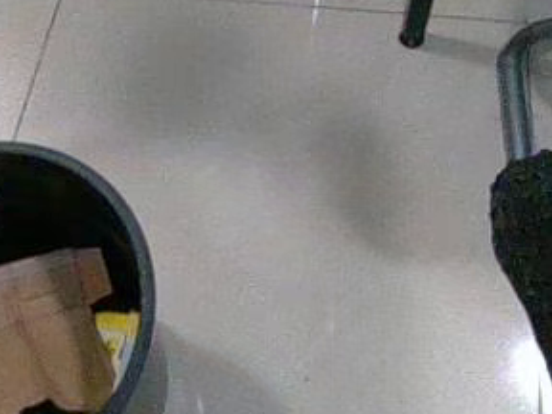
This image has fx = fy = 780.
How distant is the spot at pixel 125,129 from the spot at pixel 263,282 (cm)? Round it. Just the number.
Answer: 23
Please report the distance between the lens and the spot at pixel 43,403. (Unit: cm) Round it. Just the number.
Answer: 58
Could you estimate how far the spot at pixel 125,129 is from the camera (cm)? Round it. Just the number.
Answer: 86
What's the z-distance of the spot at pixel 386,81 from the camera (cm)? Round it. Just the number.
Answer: 88
